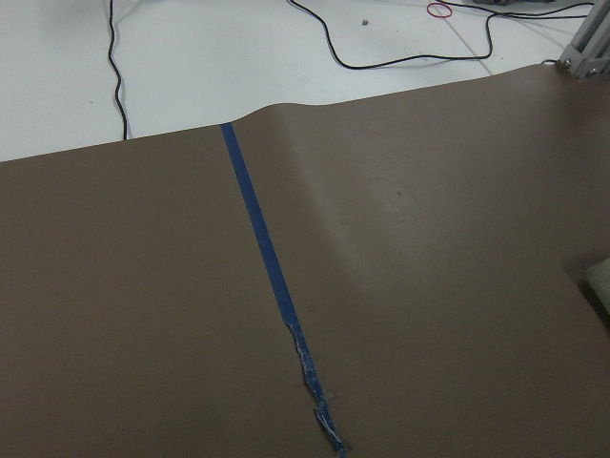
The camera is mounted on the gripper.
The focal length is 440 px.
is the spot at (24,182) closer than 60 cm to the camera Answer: yep
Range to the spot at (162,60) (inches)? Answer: The depth is 23.8 in.
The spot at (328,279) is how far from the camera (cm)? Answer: Around 32.2 cm.
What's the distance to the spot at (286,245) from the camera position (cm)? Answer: I'd say 33.5 cm.
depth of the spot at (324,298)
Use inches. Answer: The depth is 12.3 in.
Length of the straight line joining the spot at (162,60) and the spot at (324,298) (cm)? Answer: I get 45.4 cm.
